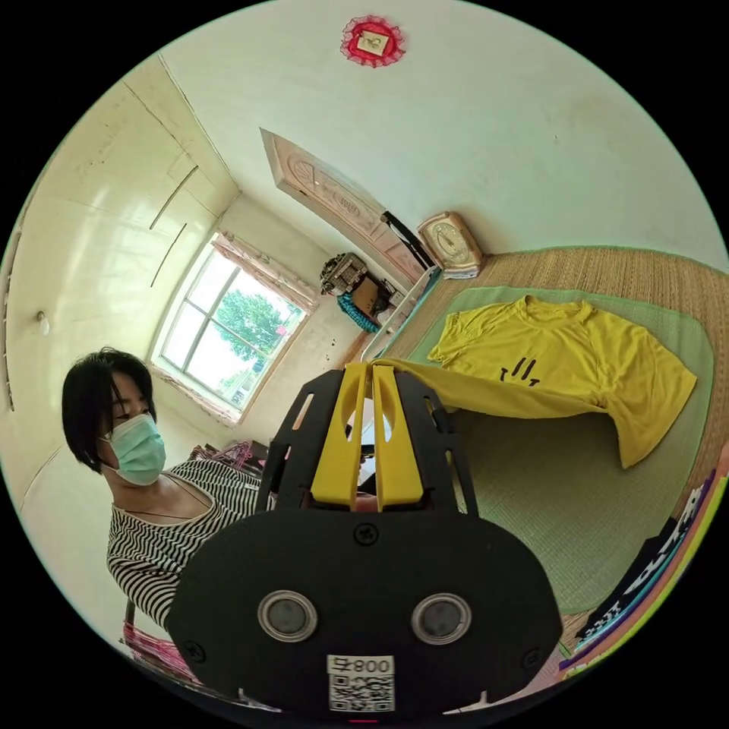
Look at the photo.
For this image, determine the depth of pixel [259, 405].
403.3 centimetres.

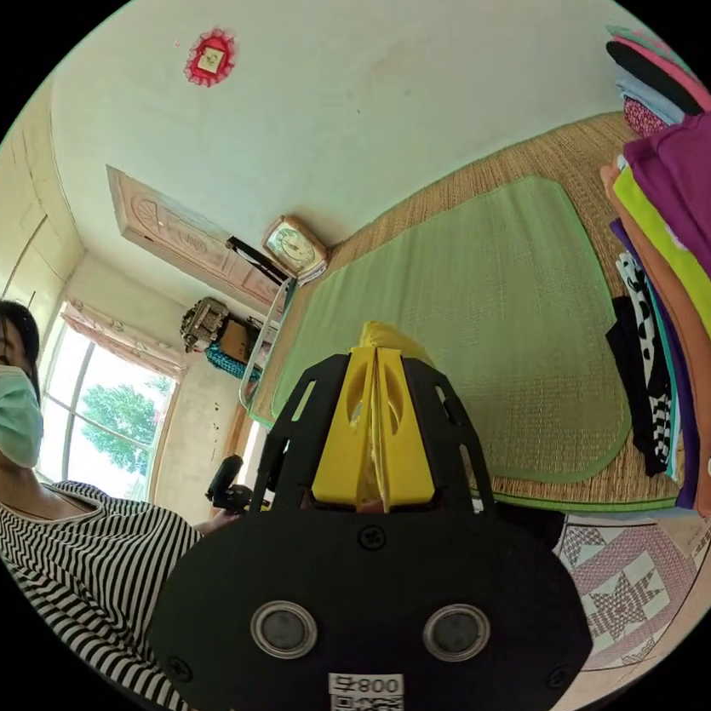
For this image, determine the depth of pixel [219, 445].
331.7 centimetres.

